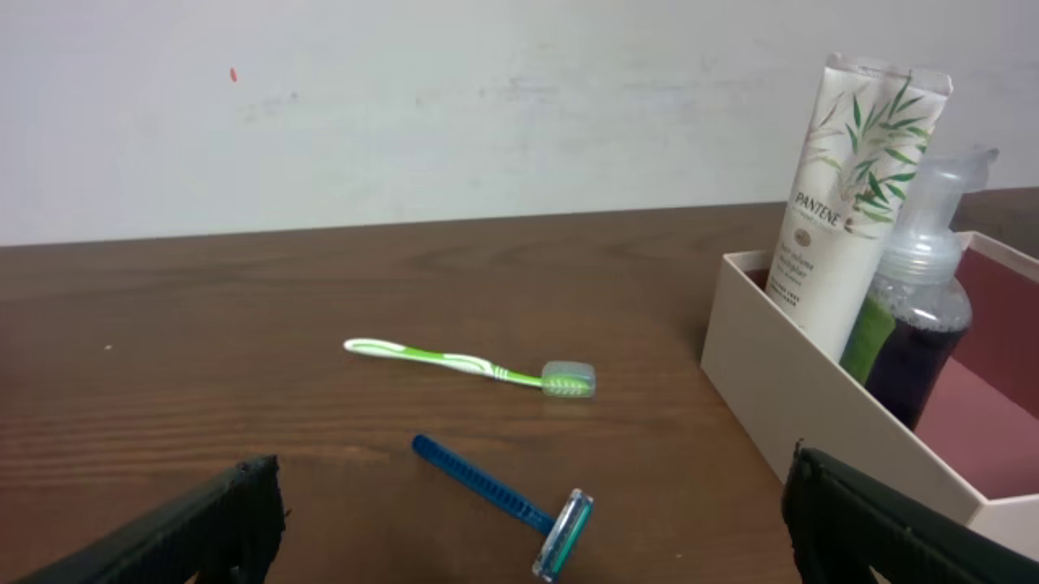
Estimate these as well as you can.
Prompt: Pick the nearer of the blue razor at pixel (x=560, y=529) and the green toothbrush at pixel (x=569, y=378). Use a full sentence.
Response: Depth-wise, of the blue razor at pixel (x=560, y=529) and the green toothbrush at pixel (x=569, y=378), the nearer is the blue razor.

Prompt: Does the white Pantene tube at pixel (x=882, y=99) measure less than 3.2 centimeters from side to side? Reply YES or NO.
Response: NO.

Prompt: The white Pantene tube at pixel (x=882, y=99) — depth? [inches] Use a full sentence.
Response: From the lens, the white Pantene tube at pixel (x=882, y=99) is about 9.2 inches away.

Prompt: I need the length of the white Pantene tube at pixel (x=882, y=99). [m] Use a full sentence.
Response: Measured end to end, the white Pantene tube at pixel (x=882, y=99) is approximately 0.126 meters.

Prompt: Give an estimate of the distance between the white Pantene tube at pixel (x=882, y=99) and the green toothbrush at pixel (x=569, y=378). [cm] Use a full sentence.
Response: Taking depth into account, the white Pantene tube at pixel (x=882, y=99) and the green toothbrush at pixel (x=569, y=378) are 22.9 centimeters apart.

